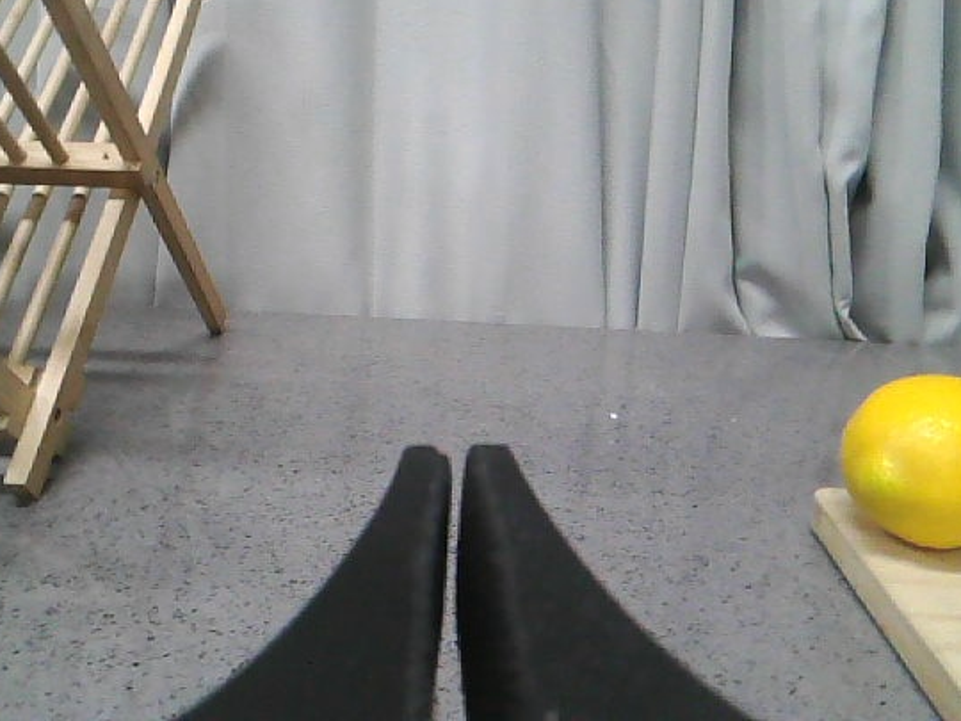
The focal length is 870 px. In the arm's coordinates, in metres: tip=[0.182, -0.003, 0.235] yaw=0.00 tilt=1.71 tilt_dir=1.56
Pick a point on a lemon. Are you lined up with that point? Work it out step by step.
Lemon: pixel (936, 463)
Going straight down, the gripper lands: below the picture
Gap right in the picture ≈ 0.179 m
Gap up in the picture ≈ 0.188 m
Picture right, in the arm's axes = (cos(yaw), sin(yaw)) = (cos(0.00), sin(0.00)) = (1.000, 0.000)
Picture up, in the arm's axes = (-sin(yaw), cos(yaw)) = (0.000, 1.000)
Move = gap right * picture right + gap up * picture up = 0.179 * (1.000, 0.000) + 0.188 * (0.000, 1.000) = (0.179, 0.188) m
Target = tip + move = (0.182, -0.003) + (0.179, 0.188) = (0.361, 0.185) m
Length of the move = sqrt(0.179^2 + 0.188^2) = 0.260 m
Lined up (within 0.02 m)? 0.260 >= 0.02, so no
